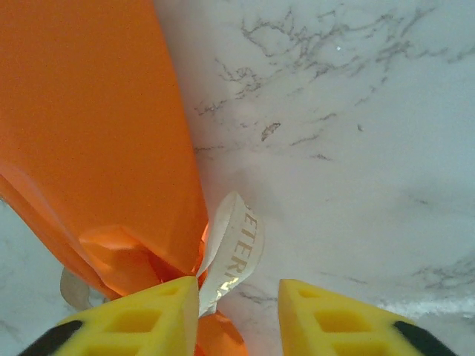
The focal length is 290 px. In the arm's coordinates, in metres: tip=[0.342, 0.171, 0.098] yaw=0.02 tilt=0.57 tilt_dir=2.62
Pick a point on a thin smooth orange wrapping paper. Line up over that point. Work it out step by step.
Thin smooth orange wrapping paper: at (99, 172)
Spot straight below the gripper: (312, 224)
Error right in the picture ≈ -0.090 m
Error up in the picture ≈ 0.032 m
Picture right, in the arm's axes = (cos(yaw), sin(yaw)) = (cos(0.02), sin(0.02)) = (1.000, 0.020)
Picture up, in the arm's axes = (-sin(yaw), cos(yaw)) = (-0.020, 1.000)
Move = error right × picture right + error up × picture up = -0.090 × (1.000, 0.020) + 0.032 × (-0.020, 1.000) = (-0.091, 0.030) m
Target = tip + move = (0.342, 0.171) + (-0.091, 0.030) = (0.251, 0.201) m
Distance to move = √((-0.091)² + 0.030²) = 0.096 m
Lined up already (within 0.02 m)? 0.096 ≥ 0.02, so no
